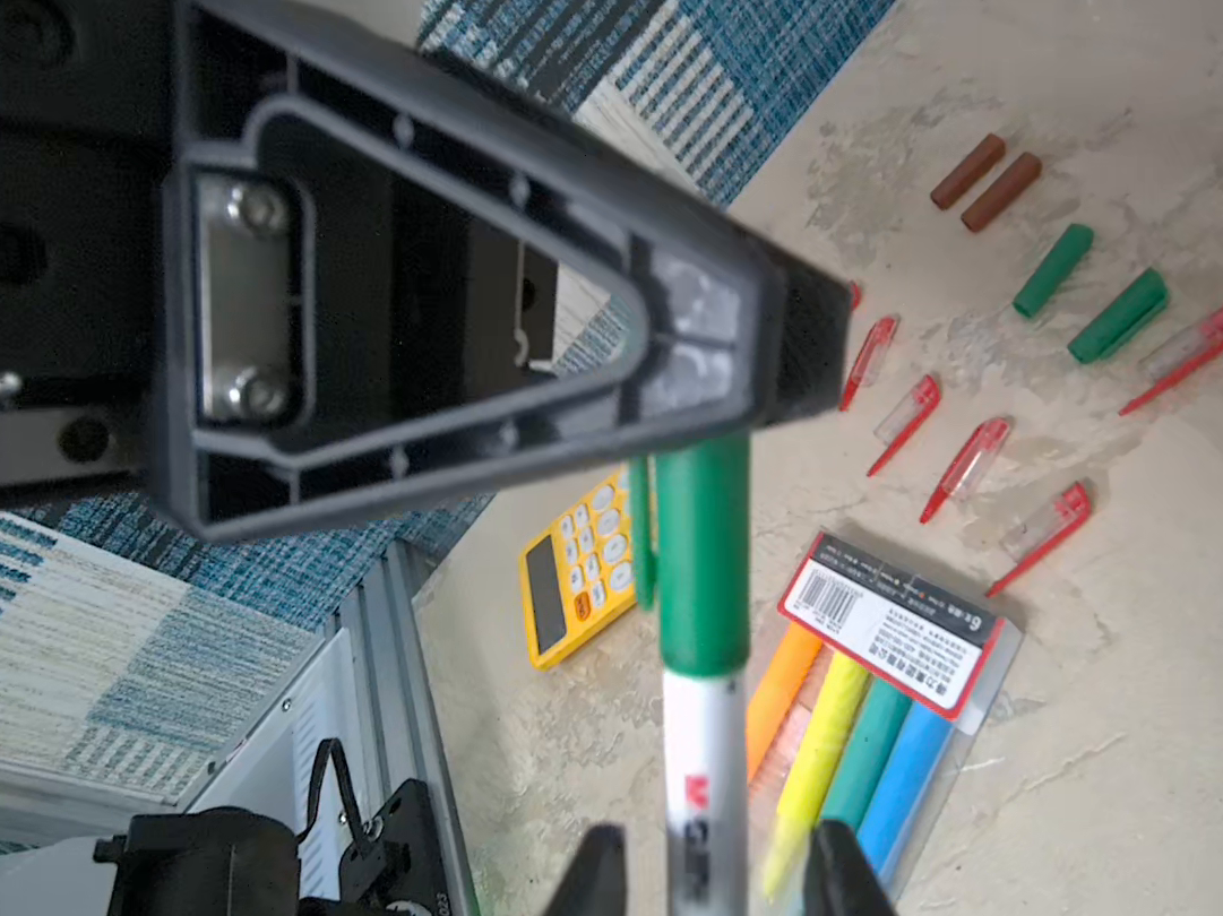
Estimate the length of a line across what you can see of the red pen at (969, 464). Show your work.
True size ~ 4.9 cm
Endpoints: (934, 516), (1003, 416)
Apparent size = sqrt((1003 - 934)**2 + (516 - 416)**2) = 121 px
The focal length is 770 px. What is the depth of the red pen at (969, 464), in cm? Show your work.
Depth = focal length * true size / apparent size = 770 * 4.9 / 121 = 31.2 cm
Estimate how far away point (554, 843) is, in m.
0.369
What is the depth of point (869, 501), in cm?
35.0
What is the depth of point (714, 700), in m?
0.084
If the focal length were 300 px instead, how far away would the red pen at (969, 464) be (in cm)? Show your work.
Depth = focal length * true size / apparent size = 300 * 4.9 / 121 = 12.1 cm
